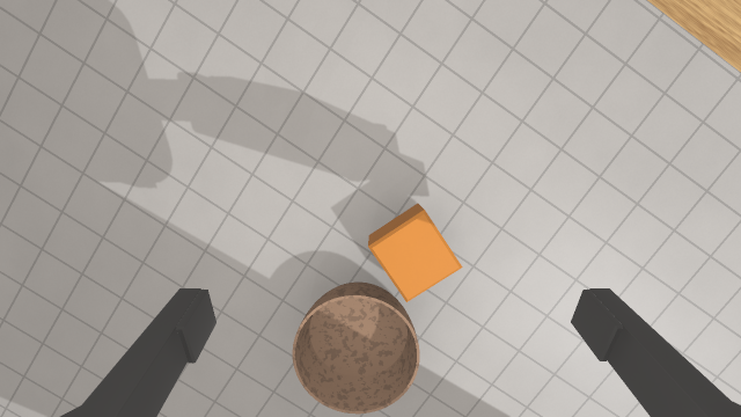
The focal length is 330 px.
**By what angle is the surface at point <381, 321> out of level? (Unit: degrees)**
0°

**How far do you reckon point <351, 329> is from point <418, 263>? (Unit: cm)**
5.5 centimetres

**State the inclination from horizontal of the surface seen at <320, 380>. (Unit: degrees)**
85°

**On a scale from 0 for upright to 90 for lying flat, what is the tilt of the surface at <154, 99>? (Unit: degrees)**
90°

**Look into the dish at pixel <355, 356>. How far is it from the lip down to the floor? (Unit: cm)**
2.1 centimetres

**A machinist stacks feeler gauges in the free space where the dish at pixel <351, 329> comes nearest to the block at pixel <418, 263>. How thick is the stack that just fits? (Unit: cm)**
0.5 centimetres

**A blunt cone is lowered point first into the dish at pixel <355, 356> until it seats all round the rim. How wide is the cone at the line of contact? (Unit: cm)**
5.3 centimetres

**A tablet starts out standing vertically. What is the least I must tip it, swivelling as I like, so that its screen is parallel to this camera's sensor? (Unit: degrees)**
82°

